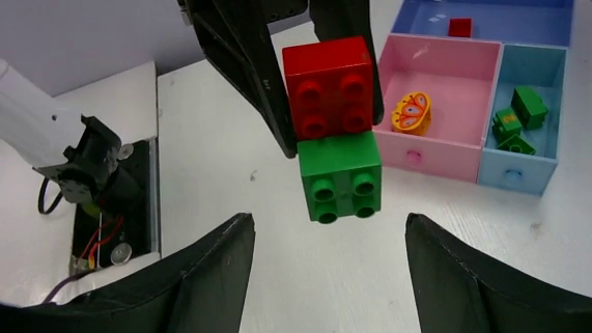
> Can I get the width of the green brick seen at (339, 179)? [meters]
About 0.030 m.
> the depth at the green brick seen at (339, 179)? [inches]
Around 6.2 in.
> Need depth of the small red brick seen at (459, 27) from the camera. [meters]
Estimated at 0.601 m.
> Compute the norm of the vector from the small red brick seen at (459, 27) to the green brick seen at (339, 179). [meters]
That's roughly 0.526 m.
